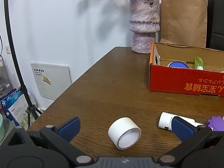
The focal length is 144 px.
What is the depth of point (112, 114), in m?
0.28
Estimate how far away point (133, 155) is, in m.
0.19
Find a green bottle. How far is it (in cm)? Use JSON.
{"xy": [198, 63], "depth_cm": 44.7}
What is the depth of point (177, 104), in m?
0.30
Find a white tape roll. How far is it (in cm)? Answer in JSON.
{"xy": [124, 133], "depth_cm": 18.4}
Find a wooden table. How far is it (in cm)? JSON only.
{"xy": [108, 88], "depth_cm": 35.9}
